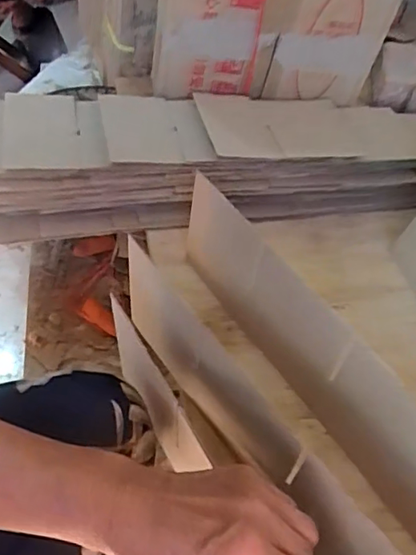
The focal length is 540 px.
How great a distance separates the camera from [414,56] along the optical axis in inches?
35.05

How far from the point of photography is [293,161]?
65.2 centimetres

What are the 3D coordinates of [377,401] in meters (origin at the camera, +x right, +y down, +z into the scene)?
(0.133, 0.098, 0.444)

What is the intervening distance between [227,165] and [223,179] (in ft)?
0.07

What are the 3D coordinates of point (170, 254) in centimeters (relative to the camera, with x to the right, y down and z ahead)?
(-4.6, -2.8, 65.5)

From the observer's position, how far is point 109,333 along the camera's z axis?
2.257 feet

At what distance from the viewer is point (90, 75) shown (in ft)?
3.57

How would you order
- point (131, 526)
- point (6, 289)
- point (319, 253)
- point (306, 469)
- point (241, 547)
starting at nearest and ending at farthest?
point (241, 547), point (131, 526), point (306, 469), point (319, 253), point (6, 289)

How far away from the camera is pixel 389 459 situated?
463 mm

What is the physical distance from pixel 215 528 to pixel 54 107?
0.55 m

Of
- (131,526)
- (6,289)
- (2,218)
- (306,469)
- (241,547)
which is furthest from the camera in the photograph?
(6,289)

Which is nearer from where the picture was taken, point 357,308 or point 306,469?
point 306,469

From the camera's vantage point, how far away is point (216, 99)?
28.09 inches

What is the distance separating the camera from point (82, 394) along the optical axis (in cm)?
38.8

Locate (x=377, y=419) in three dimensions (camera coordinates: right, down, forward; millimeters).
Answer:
(135, 115, 454)

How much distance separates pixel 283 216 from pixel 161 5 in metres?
0.35

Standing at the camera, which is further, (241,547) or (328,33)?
(328,33)

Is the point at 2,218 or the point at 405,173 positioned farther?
the point at 405,173

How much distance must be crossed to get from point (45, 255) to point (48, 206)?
0.537 feet

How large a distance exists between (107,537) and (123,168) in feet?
1.38

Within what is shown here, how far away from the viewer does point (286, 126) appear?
0.72 m

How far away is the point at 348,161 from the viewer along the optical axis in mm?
667

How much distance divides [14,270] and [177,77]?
524 mm
